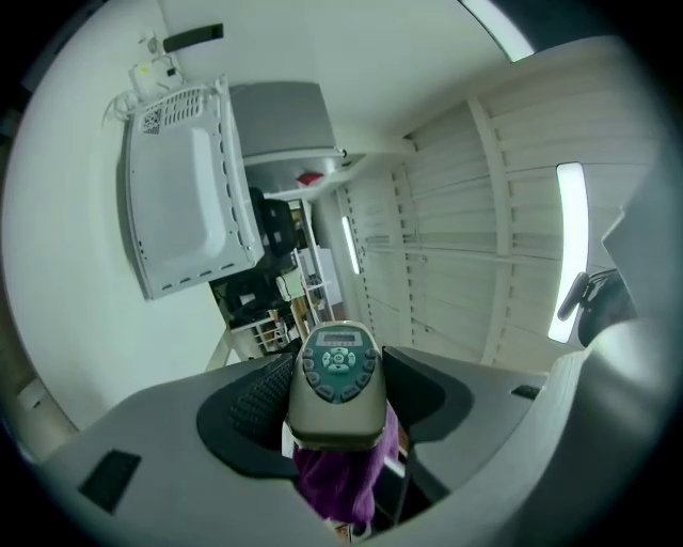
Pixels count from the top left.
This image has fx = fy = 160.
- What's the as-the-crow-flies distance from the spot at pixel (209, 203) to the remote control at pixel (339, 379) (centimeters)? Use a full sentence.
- The actual distance between the spot at pixel (209, 203) and the remote control at pixel (339, 379) is close to 31.7 centimeters.
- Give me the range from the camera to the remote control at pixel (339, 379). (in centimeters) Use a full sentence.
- Looking through the camera, the remote control at pixel (339, 379) is about 7.9 centimeters away.
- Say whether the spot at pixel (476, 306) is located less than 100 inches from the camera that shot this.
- yes
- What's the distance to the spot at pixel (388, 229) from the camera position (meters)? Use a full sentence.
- The camera sees the spot at pixel (388, 229) at a depth of 2.471 meters.
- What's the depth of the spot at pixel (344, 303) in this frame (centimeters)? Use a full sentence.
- The depth of the spot at pixel (344, 303) is 451.3 centimeters.
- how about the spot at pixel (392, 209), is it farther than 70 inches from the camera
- yes
